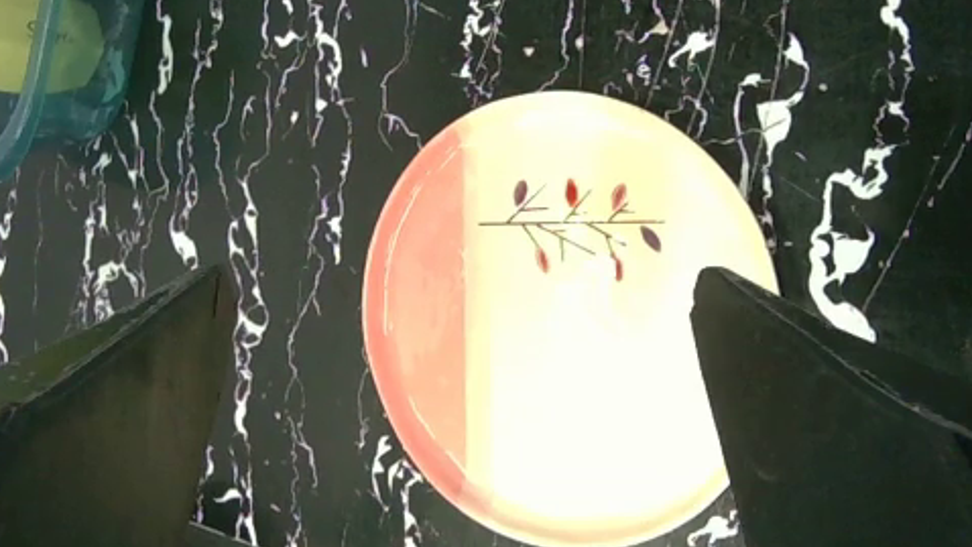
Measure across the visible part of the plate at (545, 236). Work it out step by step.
True span ≈ 20.7 cm
Opposite edges: (506, 535), (614, 103)
Apparent span = √((614 − 506)² + (535 − 103)²) = 445 px
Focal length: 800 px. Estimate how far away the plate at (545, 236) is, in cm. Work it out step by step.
Distance from the camera = focal length × true span / apparent span = 800 × 20.7 / 445 = 37.2 cm
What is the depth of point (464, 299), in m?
0.398
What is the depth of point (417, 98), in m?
0.427
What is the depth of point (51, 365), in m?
0.098
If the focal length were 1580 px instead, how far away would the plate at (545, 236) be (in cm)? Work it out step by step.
Distance from the camera = focal length × true span / apparent span = 1580 × 20.7 / 445 = 73.5 cm
